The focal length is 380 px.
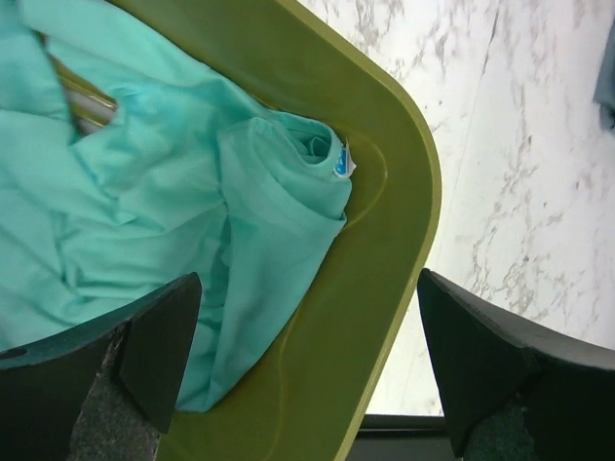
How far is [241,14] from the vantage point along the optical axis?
0.672ft

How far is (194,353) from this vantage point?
1.025 feet

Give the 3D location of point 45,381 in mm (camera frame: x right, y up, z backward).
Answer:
(-43, -25, -63)

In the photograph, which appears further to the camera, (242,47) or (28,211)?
(28,211)

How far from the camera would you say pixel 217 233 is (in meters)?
0.321

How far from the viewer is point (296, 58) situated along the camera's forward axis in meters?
0.225

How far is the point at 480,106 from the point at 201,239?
37.6cm

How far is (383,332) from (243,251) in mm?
133

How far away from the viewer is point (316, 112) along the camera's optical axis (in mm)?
277

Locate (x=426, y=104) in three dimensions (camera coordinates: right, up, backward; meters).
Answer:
(0.136, 0.143, -0.433)

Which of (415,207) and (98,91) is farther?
(98,91)

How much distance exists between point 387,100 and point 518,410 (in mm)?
185

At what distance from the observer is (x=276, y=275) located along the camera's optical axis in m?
0.310

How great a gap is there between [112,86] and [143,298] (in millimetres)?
226

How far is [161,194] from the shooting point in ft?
0.933

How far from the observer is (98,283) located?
27.8cm

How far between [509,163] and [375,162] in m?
0.316

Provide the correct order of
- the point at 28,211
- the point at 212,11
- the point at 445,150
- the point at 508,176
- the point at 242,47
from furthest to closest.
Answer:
the point at 508,176, the point at 445,150, the point at 28,211, the point at 242,47, the point at 212,11

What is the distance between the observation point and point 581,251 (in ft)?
1.912

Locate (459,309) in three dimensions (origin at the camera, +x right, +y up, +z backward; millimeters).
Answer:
(42, -22, -106)

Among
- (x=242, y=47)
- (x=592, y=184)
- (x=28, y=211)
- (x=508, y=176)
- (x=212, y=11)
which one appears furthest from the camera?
(x=592, y=184)

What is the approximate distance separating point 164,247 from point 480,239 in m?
0.383
